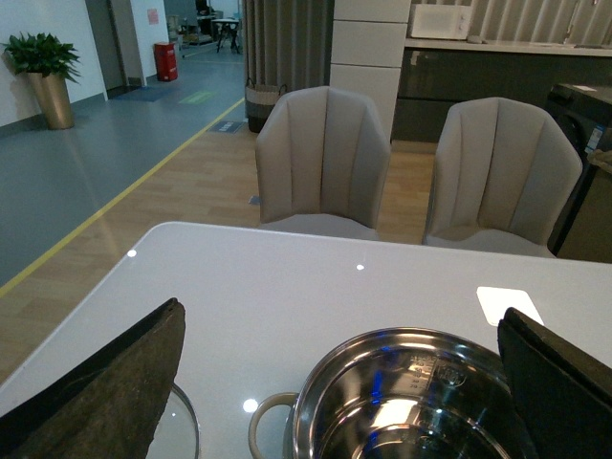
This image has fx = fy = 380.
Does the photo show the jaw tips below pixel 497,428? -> No.
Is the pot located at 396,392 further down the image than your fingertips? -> Yes.
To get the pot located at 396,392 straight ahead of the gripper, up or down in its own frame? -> Down.
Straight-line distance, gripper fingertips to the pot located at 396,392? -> 0.33m.
